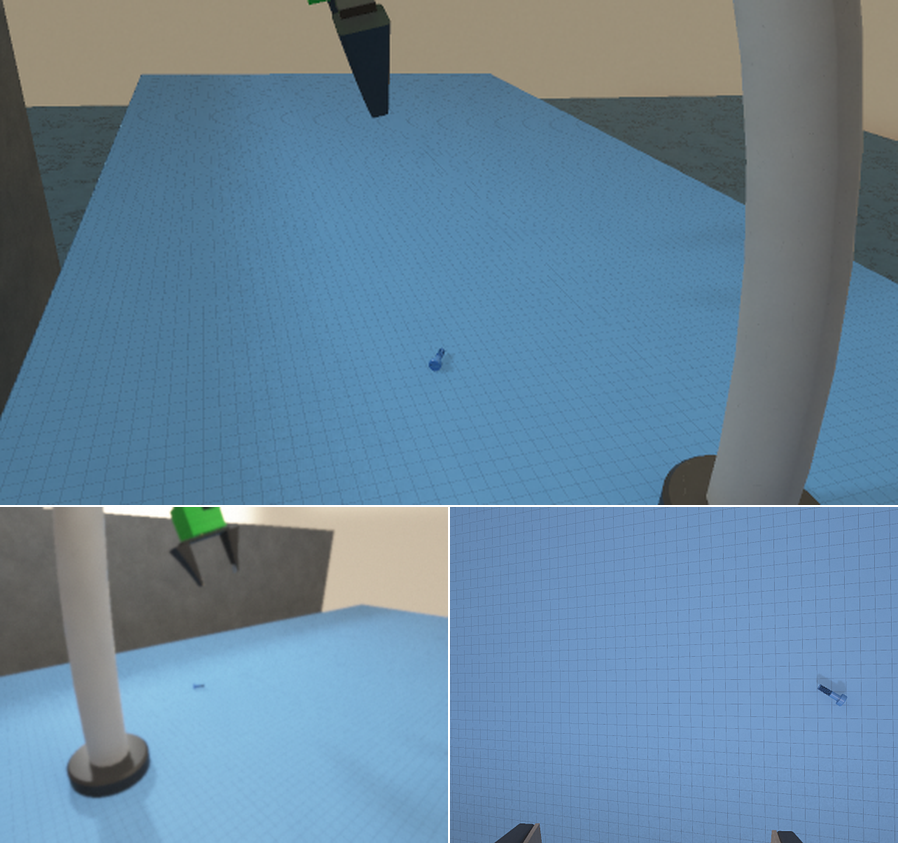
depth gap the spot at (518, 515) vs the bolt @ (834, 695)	99 mm
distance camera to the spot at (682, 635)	307 mm
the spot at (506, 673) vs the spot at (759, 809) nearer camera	the spot at (759, 809)
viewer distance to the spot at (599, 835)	334 mm
